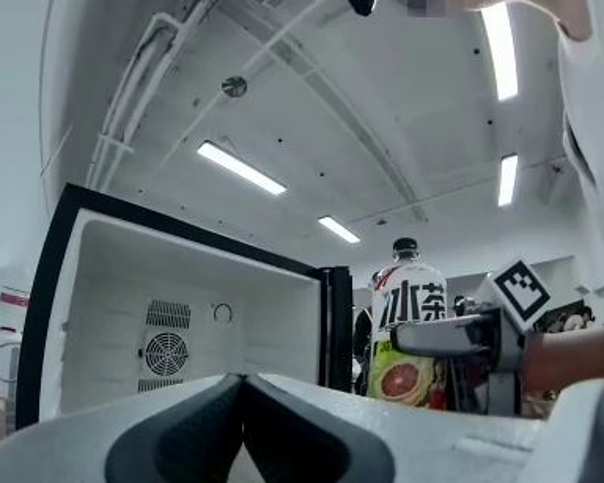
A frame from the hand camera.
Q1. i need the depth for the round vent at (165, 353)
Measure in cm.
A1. Estimated at 36.2 centimetres.

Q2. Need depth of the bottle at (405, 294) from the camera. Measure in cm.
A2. 23.5 centimetres or so.

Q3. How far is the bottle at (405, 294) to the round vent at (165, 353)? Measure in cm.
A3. Around 40.5 centimetres.

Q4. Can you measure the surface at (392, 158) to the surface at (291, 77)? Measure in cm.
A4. Around 182.7 centimetres, point to point.

